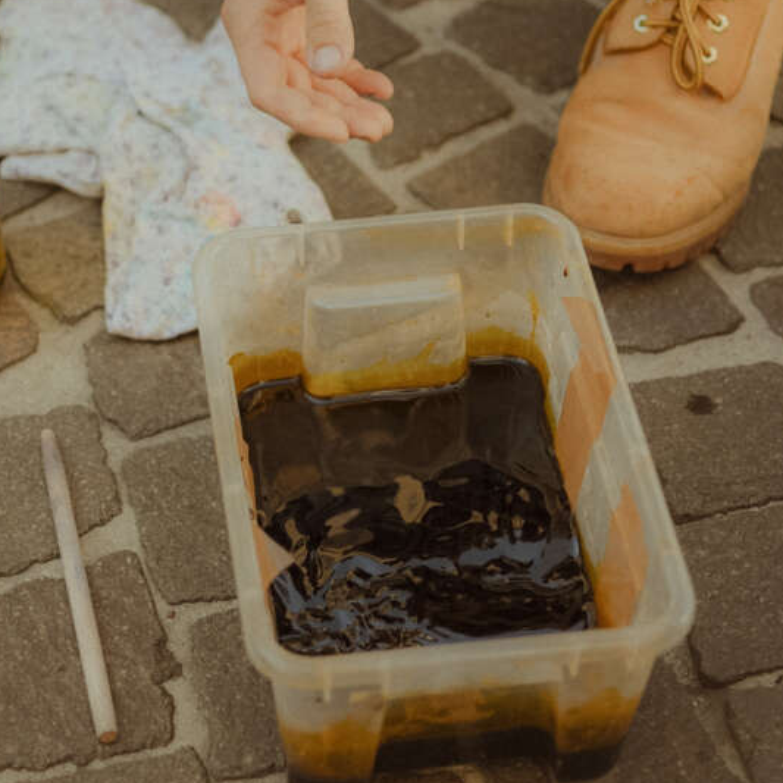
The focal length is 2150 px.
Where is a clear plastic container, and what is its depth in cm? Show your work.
Pixel: (429, 341)
Endpoints: (375, 219), (556, 774)
Apparent size = sqrt((556 - 375)^2 + (774 - 219)^2) = 584 px
Actual size: about 25.9 cm
Distance from the camera = focal length * actual size / apparent size = 2150 * 25.9 / 584 = 95.4 cm
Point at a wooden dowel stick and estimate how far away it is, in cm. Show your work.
Pixel: (77, 592)
Endpoints: (47, 431), (110, 739)
Apparent size = sqrt((110 - 47)^2 + (739 - 431)^2) = 314 px
Actual size: about 14.9 cm
Distance from the camera = focal length * actual size / apparent size = 2150 * 14.9 / 314 = 102.0 cm
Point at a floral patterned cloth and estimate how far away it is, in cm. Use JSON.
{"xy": [138, 140], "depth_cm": 122.2}
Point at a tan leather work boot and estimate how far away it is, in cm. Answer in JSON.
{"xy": [669, 112], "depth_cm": 117.8}
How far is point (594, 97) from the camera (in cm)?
119.1
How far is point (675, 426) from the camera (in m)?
1.091
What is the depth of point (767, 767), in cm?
96.3
